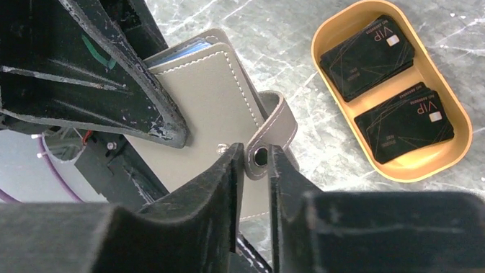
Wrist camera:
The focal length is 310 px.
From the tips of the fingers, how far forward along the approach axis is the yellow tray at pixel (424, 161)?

approximately 9.5 centimetres

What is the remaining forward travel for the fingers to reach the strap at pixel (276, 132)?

approximately 1.2 centimetres

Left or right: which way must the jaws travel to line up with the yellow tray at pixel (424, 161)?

right

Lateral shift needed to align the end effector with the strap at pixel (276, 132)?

1.0 centimetres right

